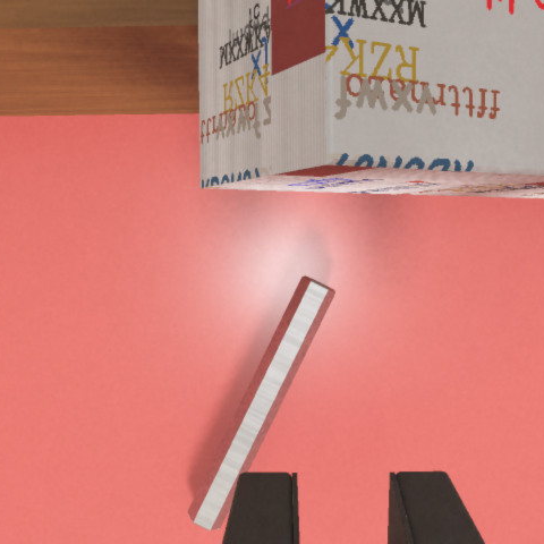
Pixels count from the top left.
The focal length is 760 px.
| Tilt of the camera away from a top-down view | 2 degrees |
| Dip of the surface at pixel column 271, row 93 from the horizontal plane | 61 degrees |
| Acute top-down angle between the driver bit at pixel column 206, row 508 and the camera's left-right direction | 64 degrees |
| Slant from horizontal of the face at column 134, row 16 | 0 degrees |
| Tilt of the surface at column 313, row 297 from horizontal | 0 degrees |
